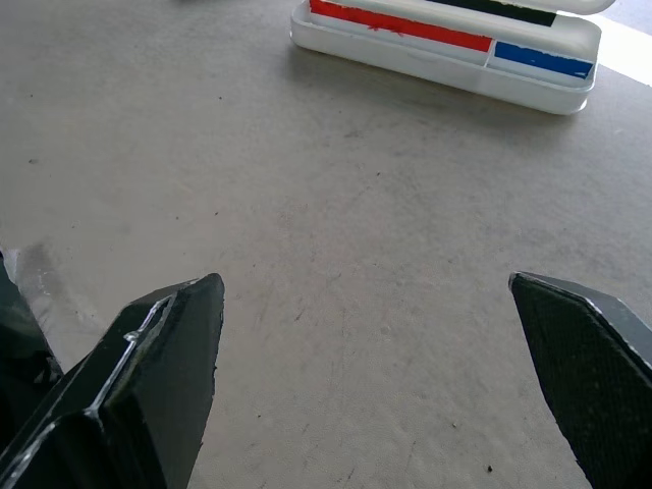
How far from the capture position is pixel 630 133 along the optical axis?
21.6cm

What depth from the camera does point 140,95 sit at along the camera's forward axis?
247mm

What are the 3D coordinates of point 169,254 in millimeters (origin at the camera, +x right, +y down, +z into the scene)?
(-70, 4, 185)

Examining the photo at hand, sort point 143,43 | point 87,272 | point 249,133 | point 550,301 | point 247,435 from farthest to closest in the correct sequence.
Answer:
point 143,43 > point 249,133 > point 87,272 > point 247,435 > point 550,301

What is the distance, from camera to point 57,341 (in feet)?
0.540

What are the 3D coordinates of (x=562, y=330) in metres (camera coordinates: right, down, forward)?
(0.049, 0.017, 0.080)

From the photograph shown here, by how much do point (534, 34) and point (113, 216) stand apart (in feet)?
0.814

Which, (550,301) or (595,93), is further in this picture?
(595,93)

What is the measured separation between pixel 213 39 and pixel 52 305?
0.203 metres

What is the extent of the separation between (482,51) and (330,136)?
0.351ft

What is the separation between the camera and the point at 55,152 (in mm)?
224

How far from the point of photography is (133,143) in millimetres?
226

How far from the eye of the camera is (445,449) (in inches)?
5.44

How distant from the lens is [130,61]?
0.877 ft

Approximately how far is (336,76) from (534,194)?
137 millimetres

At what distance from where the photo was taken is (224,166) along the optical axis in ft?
0.699

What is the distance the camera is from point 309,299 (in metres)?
0.171

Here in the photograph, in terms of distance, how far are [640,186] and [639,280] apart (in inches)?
2.21

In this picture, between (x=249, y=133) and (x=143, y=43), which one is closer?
(x=249, y=133)

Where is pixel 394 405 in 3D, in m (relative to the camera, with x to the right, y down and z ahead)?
(0.027, 0.059, 0.147)

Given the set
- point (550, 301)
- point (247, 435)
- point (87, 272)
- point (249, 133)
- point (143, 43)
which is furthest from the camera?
point (143, 43)

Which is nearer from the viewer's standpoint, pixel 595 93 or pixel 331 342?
pixel 331 342

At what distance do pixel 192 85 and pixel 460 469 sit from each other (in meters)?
0.247
